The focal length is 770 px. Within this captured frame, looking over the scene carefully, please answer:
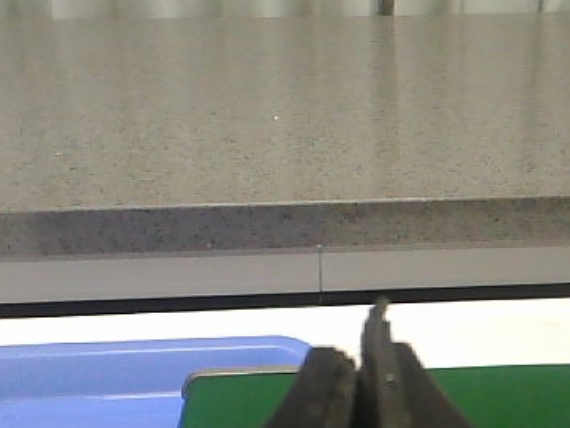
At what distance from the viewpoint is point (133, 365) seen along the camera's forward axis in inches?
21.24

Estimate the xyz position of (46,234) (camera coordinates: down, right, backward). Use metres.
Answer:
(0.016, -0.179, -0.609)

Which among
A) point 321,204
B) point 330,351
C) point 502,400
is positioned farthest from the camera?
point 321,204

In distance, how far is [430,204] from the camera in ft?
1.915

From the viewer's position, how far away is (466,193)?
587mm

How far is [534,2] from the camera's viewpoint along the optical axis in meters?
1.156

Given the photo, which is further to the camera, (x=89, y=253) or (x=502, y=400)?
(x=89, y=253)

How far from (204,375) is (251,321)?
6.88 inches

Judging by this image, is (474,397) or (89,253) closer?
(474,397)

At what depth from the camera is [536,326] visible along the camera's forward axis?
0.586 m

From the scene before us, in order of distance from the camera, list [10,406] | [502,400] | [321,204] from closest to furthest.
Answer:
1. [502,400]
2. [10,406]
3. [321,204]

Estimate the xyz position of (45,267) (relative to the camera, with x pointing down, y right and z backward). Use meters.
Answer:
(0.042, -0.186, -0.628)

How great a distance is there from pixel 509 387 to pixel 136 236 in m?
0.311

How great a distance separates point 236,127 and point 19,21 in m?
0.604

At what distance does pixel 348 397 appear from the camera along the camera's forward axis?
10.5 centimetres

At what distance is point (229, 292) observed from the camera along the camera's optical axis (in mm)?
636

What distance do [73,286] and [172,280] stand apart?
0.078 metres

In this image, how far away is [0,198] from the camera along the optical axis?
62.2 centimetres

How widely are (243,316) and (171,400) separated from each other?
0.111 m

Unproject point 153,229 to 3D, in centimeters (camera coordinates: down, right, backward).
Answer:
(1.2, -9.9, -60.3)

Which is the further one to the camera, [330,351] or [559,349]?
[559,349]

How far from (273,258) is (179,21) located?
2.173ft

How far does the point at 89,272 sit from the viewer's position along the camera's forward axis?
2.064 ft
